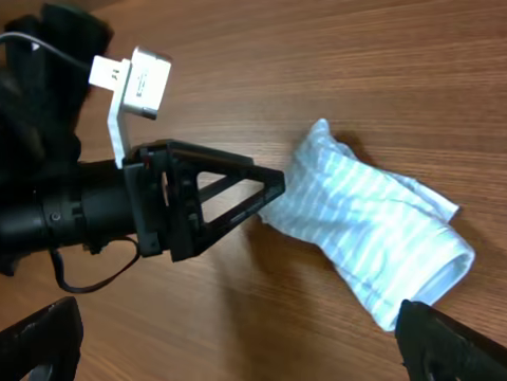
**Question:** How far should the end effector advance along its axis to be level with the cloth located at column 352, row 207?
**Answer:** 0.157 meters

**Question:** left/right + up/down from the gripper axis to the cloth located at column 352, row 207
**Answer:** 0.078 meters to the right, then 0.048 meters down

